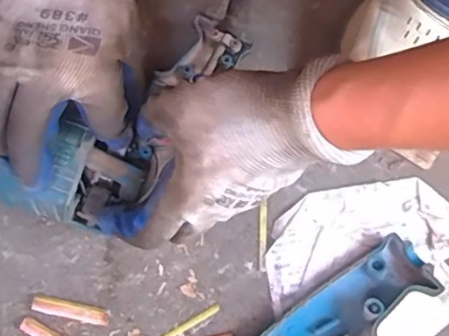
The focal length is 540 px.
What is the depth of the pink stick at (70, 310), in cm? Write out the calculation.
Endpoints: (32, 301), (109, 319)
Physical span ≈ 5.5 cm
Span in the image = sqrt((109 - 32)^2 + (319 - 301)^2) = 79 px
Distance = focal length * physical span / span in the image = 540 * 5.5 / 79 = 37.6 cm
